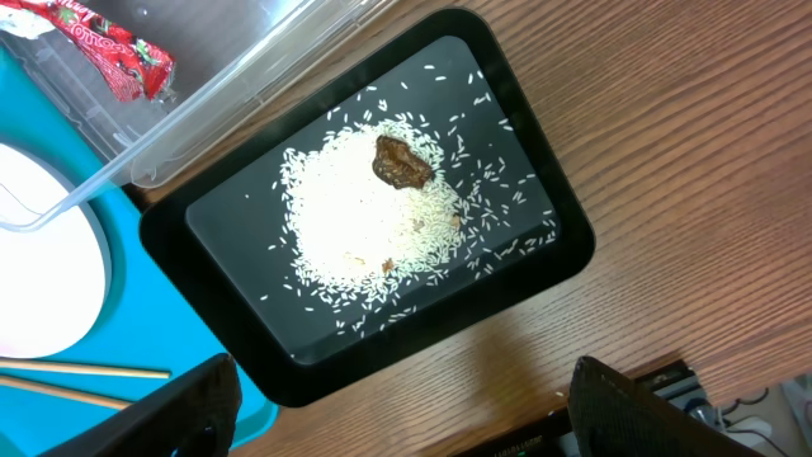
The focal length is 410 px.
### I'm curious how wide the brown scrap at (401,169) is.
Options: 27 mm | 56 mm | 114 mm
27 mm

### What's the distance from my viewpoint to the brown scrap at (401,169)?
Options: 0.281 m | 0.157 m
0.281 m

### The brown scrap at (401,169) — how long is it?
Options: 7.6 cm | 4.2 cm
4.2 cm

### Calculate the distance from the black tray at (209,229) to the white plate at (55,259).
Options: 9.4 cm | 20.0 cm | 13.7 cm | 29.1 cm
13.7 cm

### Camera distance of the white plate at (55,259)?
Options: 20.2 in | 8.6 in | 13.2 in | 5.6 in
13.2 in

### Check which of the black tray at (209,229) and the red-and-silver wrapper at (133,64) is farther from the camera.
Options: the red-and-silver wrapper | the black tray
the black tray

